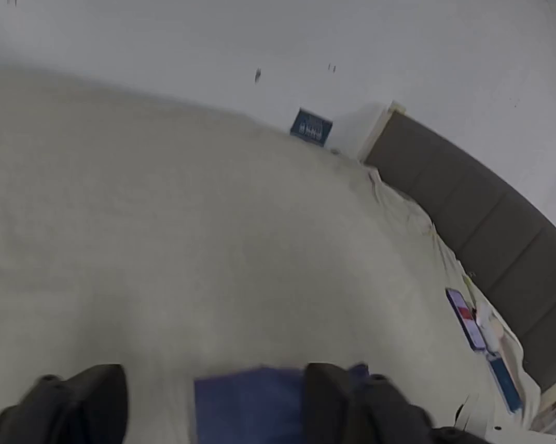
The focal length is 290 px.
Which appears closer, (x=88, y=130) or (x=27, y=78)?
(x=88, y=130)

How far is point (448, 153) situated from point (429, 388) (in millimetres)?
812

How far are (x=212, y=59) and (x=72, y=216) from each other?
88.6 centimetres

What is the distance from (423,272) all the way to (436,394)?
0.320m

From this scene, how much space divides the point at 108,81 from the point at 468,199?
4.144ft

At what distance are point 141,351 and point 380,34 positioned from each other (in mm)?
1361

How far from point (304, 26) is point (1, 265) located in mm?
1166

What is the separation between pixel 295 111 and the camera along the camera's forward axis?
1.169 metres

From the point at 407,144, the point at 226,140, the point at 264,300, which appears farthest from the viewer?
the point at 407,144

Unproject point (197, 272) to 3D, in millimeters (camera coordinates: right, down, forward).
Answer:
(-90, 57, 319)

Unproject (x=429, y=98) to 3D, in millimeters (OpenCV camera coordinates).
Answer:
(790, -615, 1309)

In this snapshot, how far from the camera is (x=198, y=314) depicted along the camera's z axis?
0.274 meters

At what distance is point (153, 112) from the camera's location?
685mm

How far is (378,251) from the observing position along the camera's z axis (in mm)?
603

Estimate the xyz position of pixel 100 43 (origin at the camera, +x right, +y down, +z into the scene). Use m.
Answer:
(-0.574, -0.641, 0.768)

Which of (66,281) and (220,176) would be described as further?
(220,176)

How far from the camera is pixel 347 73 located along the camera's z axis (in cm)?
113.1

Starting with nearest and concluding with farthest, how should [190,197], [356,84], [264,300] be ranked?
[264,300] < [190,197] < [356,84]

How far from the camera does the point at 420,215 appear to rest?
0.896 meters

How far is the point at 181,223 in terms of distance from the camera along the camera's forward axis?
0.372 metres

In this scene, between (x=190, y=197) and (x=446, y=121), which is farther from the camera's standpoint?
(x=446, y=121)

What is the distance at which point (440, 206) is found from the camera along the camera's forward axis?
0.899m

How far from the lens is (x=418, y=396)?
0.339 metres
